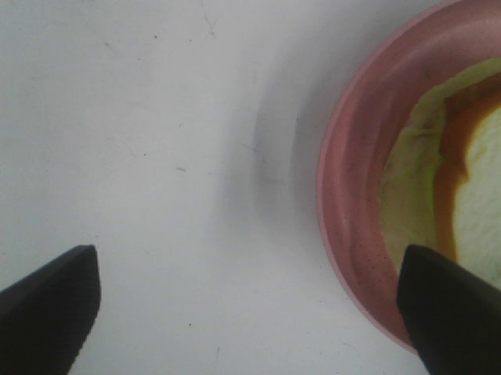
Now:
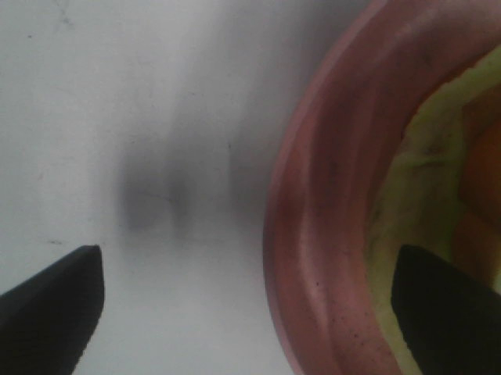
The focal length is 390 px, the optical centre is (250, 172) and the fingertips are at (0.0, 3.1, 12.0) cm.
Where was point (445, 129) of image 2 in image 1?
[434, 113]
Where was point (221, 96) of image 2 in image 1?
[296, 87]
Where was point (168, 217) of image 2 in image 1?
[252, 161]
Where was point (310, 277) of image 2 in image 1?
[341, 212]
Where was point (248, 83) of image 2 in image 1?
[313, 81]
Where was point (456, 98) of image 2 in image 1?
[442, 94]
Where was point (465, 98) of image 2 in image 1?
[447, 94]
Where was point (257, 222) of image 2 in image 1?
[311, 172]
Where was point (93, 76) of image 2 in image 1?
[221, 68]
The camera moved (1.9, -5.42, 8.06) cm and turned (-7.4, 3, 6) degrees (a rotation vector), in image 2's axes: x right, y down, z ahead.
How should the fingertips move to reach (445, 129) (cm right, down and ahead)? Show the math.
Match in image 1: (434, 113)
Lens distortion: small
Corrected for the turn = (434, 113) rotated by (7.4, -3, -6) degrees = (405, 44)
Disparity in y = 44 - 129 = -85 px
Pixels from centre = 44 - 172 = -128 px
Depth = (focal length × move down - pixels from centre × move ahead) / disparity = (390 × (-5.42) - (-128) × 8.06) / (-85) = (-2113.8 - (-1031.68)) / (-85) = -1082.12 / (-85) = 12.7 cm
Right of the camera = (x - centre x) × depth / focal length = (445 - 250) × 12.7 / 390 = 6.3 cm
Down from the camera = (y - centre y) × depth / focal length = (129 - 172) × 12.7 / 390 = -1.4 cm
From the fingertips = (right, down, depth) - fingertips = (6.3, -1.4, 12.7) - (0.0, 3.1, 12.0) = (6.3, -4.5, 0.7) cm
Between the fingers? no
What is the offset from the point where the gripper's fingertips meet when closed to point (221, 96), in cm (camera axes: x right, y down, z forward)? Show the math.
Match in image 1: (296, 87)
Lens distortion: small
Corrected for the turn = (296, 87) rotated by (7.4, -3, -6) degrees = (265, 29)
Disparity in y = 29 - 96 = -67 px
Pixels from centre = 29 - 172 = -143 px
Depth = (focal length × move down - pixels from centre × move ahead) / disparity = (390 × (-5.42) - (-143) × 8.06) / (-67) = (-2113.8 - (-1152.58)) / (-67) = -961.22 / (-67) = 14.3 cm
Right of the camera = (x - centre x) × depth / focal length = (221 - 250) × 14.3 / 390 = -1.1 cm
Down from the camera = (y - centre y) × depth / focal length = (96 - 172) × 14.3 / 390 = -2.8 cm
From the fingertips = (right, down, depth) - fingertips = (-1.1, -2.8, 14.3) - (0.0, 3.1, 12.0) = (-1.1, -5.9, 2.3) cm
Between the fingers? no
